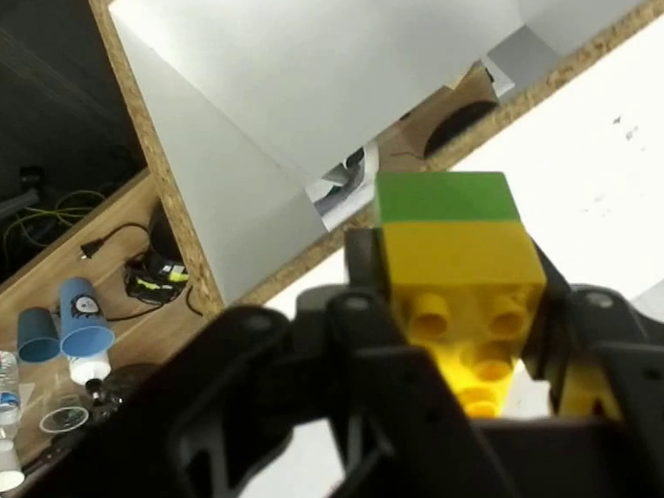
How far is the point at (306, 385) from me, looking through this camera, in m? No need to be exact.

0.12 metres

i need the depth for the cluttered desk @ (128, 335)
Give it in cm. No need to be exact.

125 centimetres

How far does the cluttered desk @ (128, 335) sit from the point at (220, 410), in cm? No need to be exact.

122 centimetres

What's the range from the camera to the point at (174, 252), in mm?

1136 millimetres

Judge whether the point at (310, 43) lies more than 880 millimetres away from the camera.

no

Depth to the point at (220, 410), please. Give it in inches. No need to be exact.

4 inches

